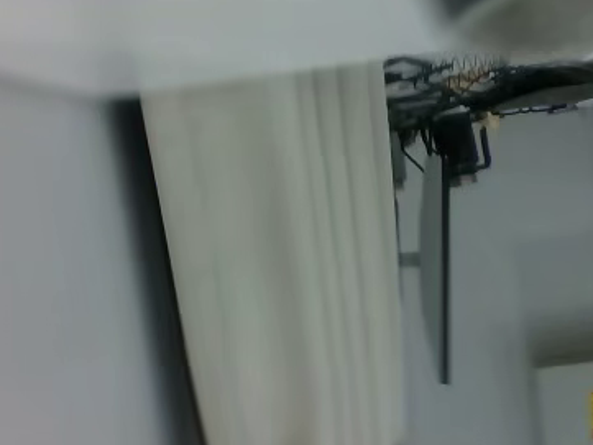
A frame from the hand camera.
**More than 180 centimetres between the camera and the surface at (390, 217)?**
No

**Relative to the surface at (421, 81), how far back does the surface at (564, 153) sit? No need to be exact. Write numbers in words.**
One hundred forty-nine centimetres

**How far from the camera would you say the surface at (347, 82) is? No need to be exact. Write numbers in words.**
Seventy-four centimetres

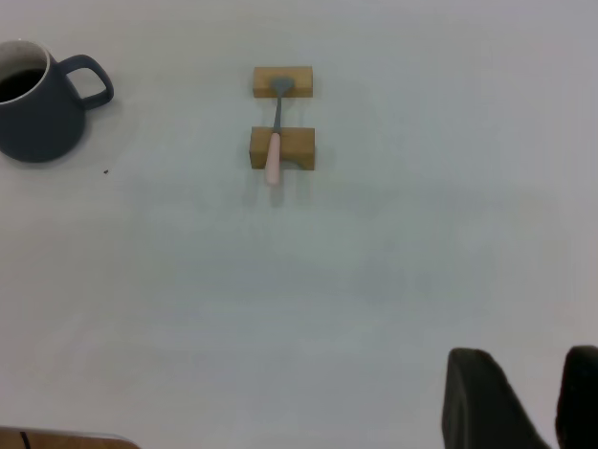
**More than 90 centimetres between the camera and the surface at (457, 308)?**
No

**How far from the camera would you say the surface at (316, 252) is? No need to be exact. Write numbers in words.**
Fifty-two centimetres

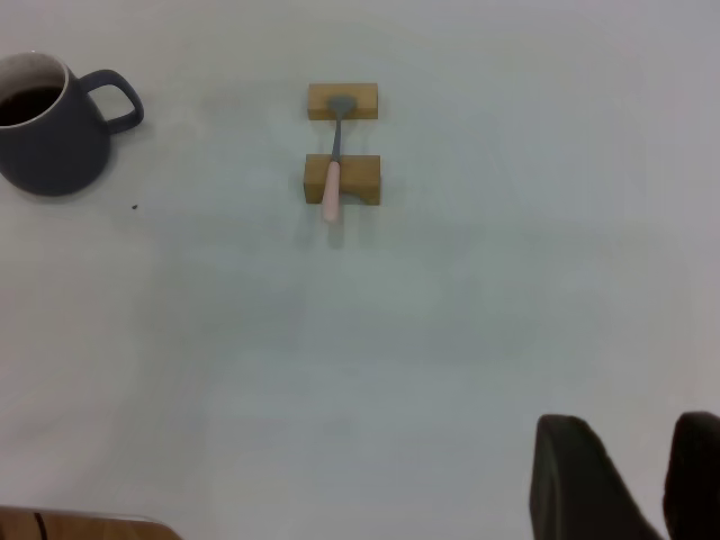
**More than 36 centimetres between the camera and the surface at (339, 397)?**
Yes

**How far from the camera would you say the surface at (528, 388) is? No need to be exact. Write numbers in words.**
Forty-eight centimetres

